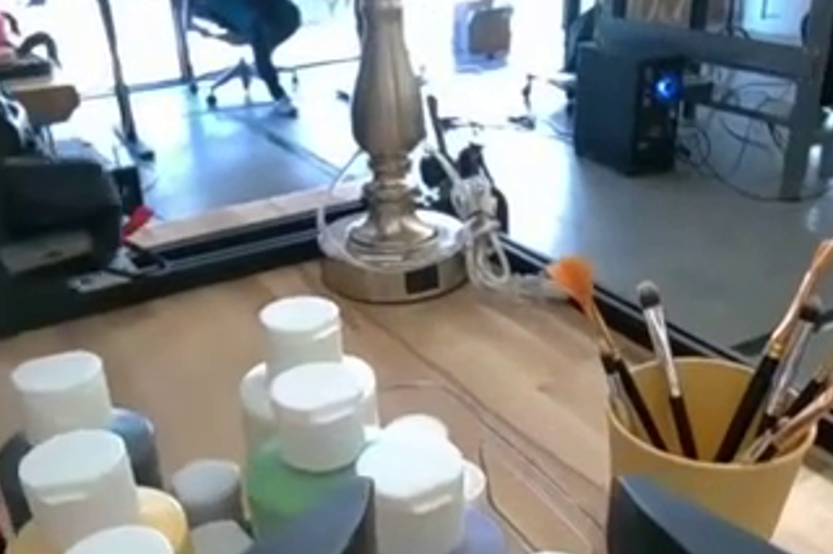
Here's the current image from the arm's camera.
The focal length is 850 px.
To be centred horizontally in the shot, must the white cap at pixel <74, 469> move to the right or to the left?
Answer: right
Sideways direction to move the gripper toward the yellow cup?
Answer: right
